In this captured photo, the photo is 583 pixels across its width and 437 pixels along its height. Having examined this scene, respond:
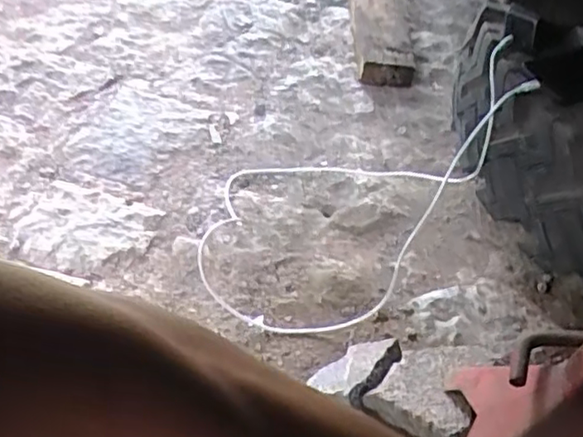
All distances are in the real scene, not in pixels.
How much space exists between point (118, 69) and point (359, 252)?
0.48 meters

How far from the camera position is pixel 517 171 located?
2.684 ft

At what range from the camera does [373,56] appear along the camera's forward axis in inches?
45.65

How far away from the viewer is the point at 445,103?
3.609ft

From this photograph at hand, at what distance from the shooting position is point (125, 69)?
3.393 ft

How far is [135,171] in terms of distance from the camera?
35.98 inches

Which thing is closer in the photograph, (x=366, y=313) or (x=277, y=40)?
(x=366, y=313)

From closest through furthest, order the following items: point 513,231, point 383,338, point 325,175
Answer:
point 383,338
point 513,231
point 325,175

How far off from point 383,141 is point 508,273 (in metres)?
0.30

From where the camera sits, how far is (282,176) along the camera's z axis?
0.98 m

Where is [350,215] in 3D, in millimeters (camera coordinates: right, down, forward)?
(87, -4, 954)

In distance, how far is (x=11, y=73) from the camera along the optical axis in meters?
1.00

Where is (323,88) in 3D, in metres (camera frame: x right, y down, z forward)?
(0.057, -0.230, 1.159)

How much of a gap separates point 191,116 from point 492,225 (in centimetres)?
48.0

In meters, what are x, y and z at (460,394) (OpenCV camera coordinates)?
(0.173, 0.181, 0.668)

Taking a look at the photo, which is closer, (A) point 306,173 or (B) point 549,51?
(B) point 549,51

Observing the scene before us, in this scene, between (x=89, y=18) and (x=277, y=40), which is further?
(x=277, y=40)

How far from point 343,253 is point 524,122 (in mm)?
290

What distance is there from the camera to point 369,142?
1.05 metres

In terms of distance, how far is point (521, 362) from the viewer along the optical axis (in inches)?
21.71

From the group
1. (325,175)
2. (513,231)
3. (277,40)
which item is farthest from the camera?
(277,40)

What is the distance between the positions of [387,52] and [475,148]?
15.86 inches

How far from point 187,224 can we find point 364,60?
1.565 feet
